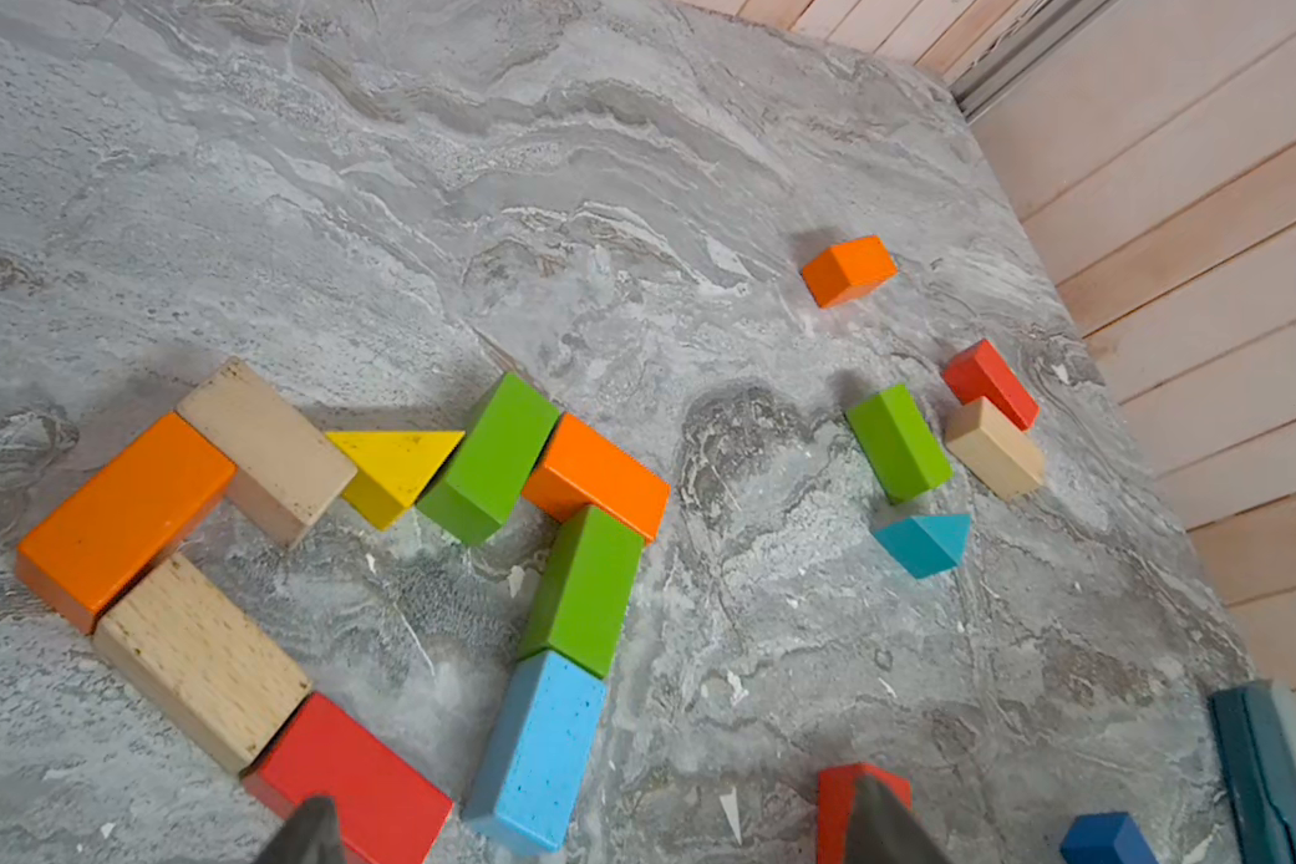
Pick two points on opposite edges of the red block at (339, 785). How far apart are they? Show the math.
Physical span ≈ 5.8 cm
Opposite edges: (277, 735), (426, 856)
Span in the image = √((426 - 277)² + (856 - 735)²) = 192 px
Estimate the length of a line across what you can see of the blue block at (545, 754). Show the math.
Physical span ≈ 3.6 cm
Opposite edges: (491, 734), (585, 770)
Span in the image = √((585 - 491)² + (770 - 734)²) = 101 px
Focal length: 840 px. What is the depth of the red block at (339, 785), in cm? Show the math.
Depth = focal length × physical span / span in the image = 840 × 5.8 / 192 = 25.4 cm
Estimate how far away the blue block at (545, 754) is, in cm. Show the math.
Depth = focal length × physical span / span in the image = 840 × 3.6 / 101 = 29.9 cm
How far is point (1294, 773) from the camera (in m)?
0.542
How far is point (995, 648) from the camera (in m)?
0.483
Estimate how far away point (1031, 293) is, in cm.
71.0
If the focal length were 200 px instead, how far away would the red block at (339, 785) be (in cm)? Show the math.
Depth = focal length × physical span / span in the image = 200 × 5.8 / 192 = 6.0 cm
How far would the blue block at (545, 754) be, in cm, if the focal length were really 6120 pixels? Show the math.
Depth = focal length × physical span / span in the image = 6120 × 3.6 / 101 = 218.1 cm
